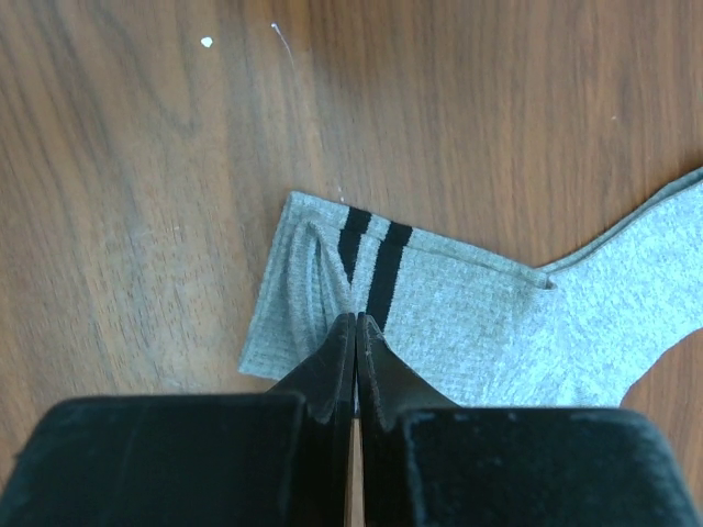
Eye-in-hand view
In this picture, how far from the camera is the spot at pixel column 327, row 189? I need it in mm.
178
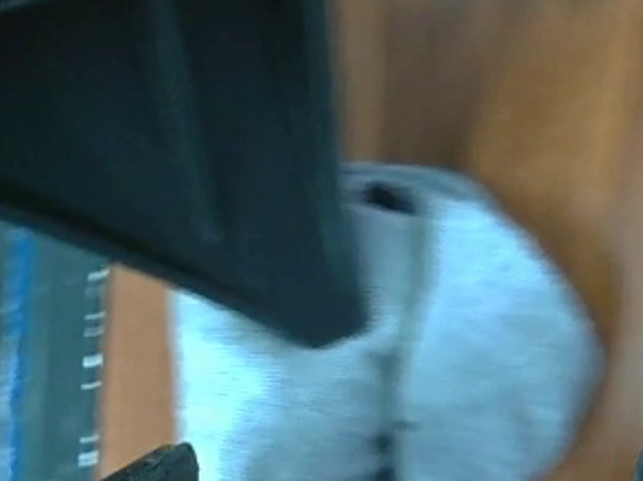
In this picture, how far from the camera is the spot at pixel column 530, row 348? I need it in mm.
154
